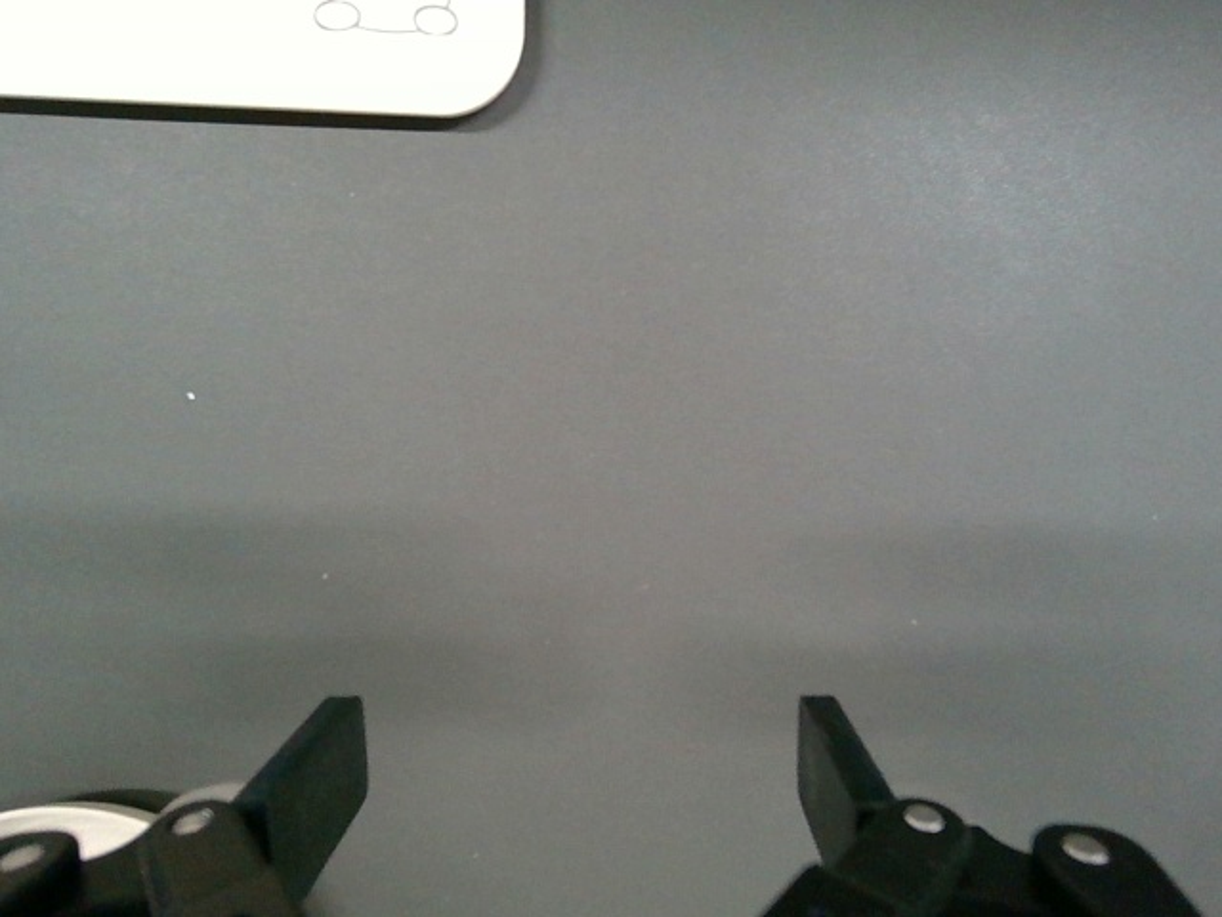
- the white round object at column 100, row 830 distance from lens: 13.9 inches
